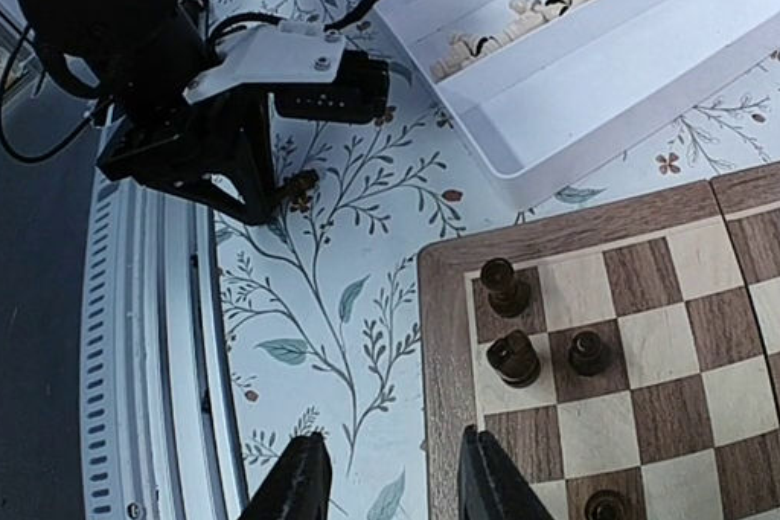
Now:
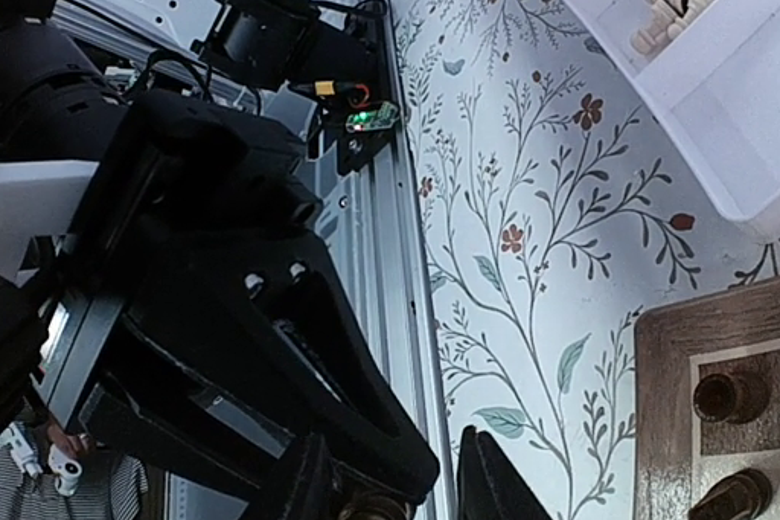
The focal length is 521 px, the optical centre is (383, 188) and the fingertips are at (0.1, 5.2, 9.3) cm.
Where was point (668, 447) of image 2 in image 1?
[449, 340]
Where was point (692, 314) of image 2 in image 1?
[465, 245]
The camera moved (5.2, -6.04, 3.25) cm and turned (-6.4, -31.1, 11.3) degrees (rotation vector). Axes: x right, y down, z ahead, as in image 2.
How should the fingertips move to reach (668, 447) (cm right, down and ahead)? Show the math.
In image 1: (449, 340)
Lens distortion: too large to triangulate
Depth by eye ≈ 14.0 cm
Right of the camera ≈ 9.4 cm
Down from the camera ≈ 8.6 cm
From the fingertips = (right, down, depth) - fingertips = (9.4, 8.6, 14.0) - (0.1, 5.2, 9.3) = (9.3, 3.4, 4.7) cm
Between the fingers? no
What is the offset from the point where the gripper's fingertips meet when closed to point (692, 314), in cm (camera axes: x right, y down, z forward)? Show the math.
In image 1: (465, 245)
Lens distortion: too large to triangulate
Depth by eye ≈ 15.1 cm
Right of the camera ≈ 10.4 cm
Down from the camera ≈ 4.3 cm
From the fingertips = (right, down, depth) - fingertips = (10.4, 4.3, 15.1) - (0.1, 5.2, 9.3) = (10.3, -0.9, 5.8) cm
Between the fingers? no
